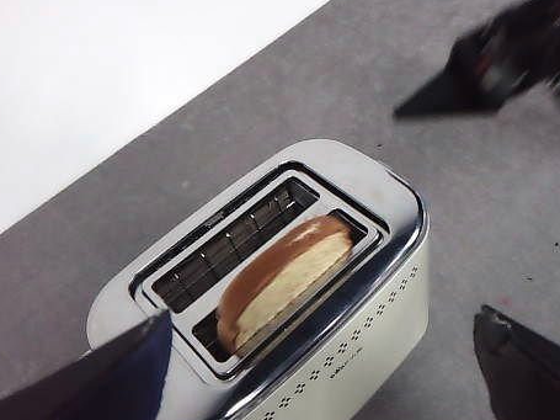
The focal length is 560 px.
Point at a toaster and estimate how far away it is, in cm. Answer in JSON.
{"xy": [328, 375], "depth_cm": 39.8}
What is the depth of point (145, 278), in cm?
41.5
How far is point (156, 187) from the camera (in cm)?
72.3
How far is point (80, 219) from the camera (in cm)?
70.9
